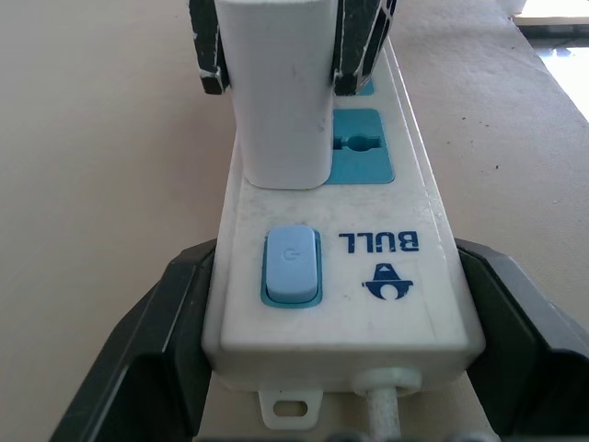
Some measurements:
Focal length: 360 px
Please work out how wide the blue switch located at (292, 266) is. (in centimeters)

1.2 cm

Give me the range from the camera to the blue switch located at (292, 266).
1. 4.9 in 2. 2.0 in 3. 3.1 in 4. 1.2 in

3

